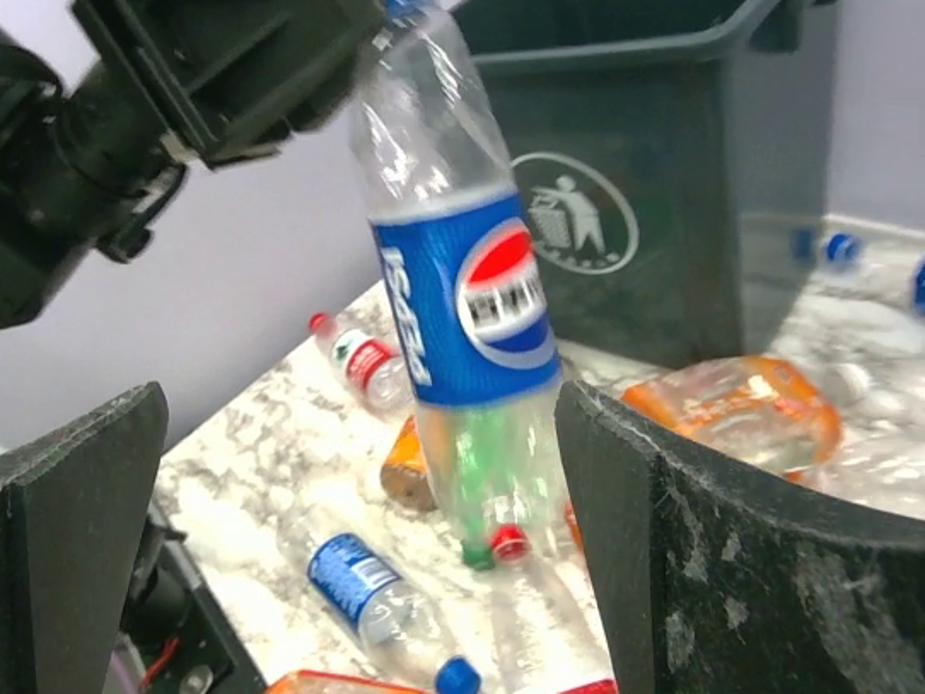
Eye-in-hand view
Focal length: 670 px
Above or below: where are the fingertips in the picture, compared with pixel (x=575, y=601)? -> Above
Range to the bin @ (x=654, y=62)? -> 414 mm
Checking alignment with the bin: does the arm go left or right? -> Right
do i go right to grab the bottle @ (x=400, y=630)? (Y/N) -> Y
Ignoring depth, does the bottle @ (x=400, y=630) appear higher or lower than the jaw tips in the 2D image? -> Lower
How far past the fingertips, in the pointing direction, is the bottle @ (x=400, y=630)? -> 60 mm
